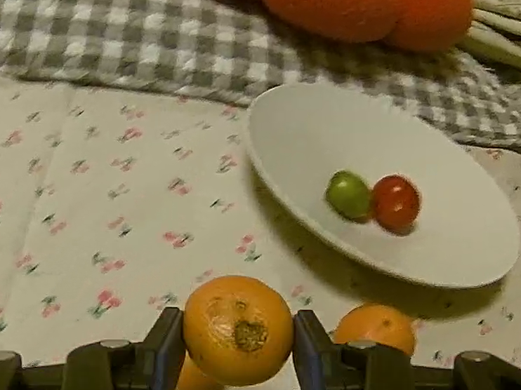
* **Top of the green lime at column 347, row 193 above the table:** 31 millimeters
